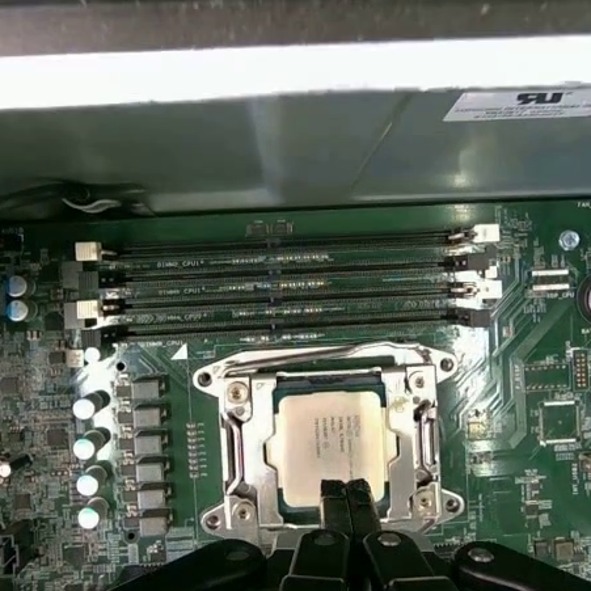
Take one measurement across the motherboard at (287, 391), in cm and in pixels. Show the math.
True span ≈ 12.1 cm
Edges: (287, 212), (287, 528)
Apparent span = 528 - 212 = 316 px
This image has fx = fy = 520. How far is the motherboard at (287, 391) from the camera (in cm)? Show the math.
Depth = focal length * true span / apparent span = 520 * 12.1 / 316 = 19.9 cm
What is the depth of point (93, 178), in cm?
15.9
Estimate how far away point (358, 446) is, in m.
0.20
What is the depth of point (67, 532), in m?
0.20
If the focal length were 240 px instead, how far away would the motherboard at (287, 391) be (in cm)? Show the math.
Depth = focal length * true span / apparent span = 240 * 12.1 / 316 = 9.2 cm
